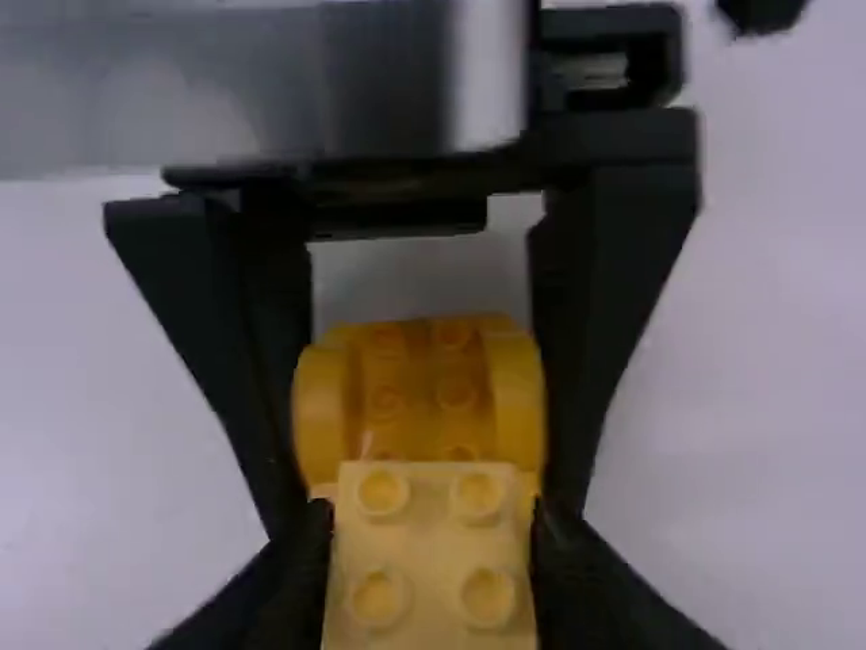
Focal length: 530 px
Say the depth of the pale yellow block at pixel (429, 542).
(1) 2 inches (2) 1 inch (3) 3 inches (4) 8 inches
3
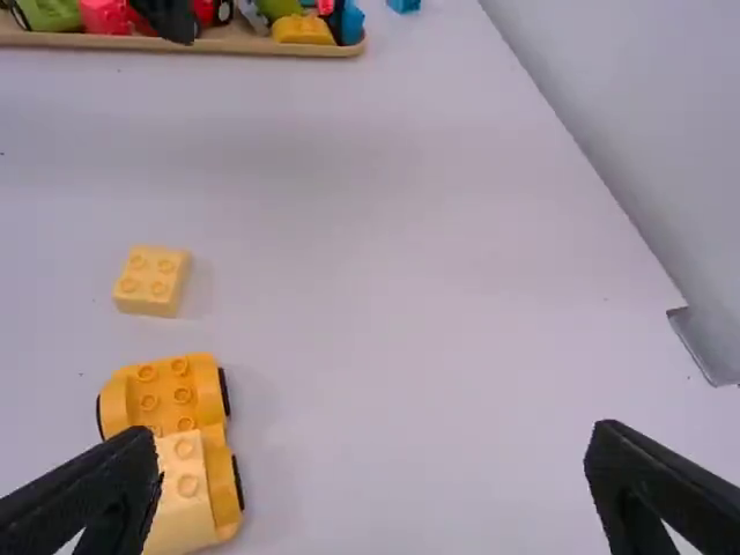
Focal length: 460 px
Say the depth of the paler block at pixel (179, 498).
(1) 17 inches (2) 8 inches
2
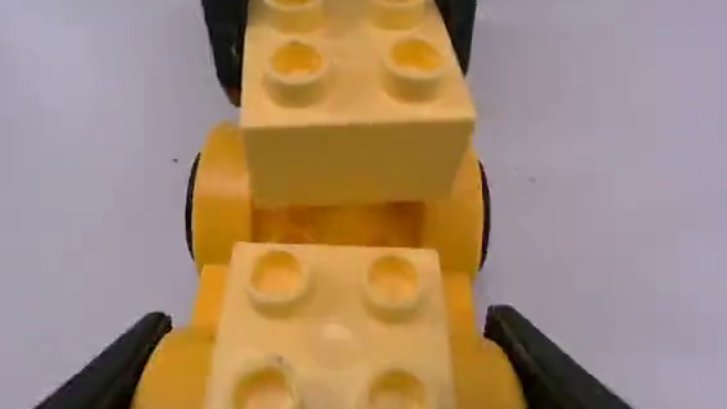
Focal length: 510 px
Say the depth of the studs at pixel (298, 66).
(1) 4 inches (2) 6 inches (3) 3 inches
3
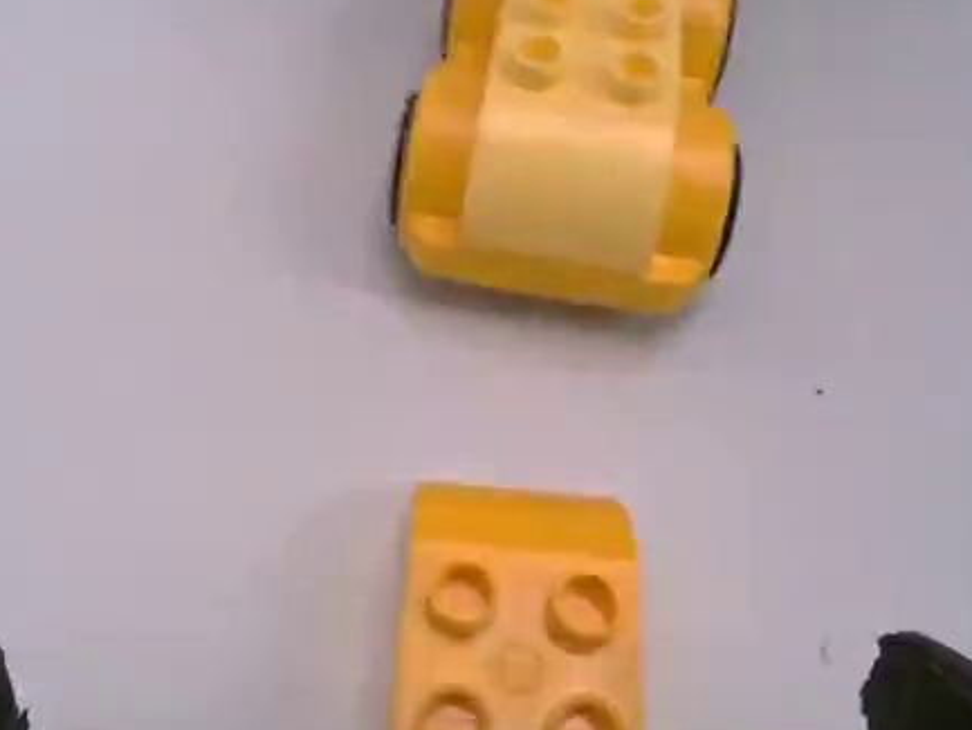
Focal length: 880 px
Say the depth of the loose yellow block at pixel (521, 708).
(1) 12 inches (2) 4 inches (3) 7 inches
2
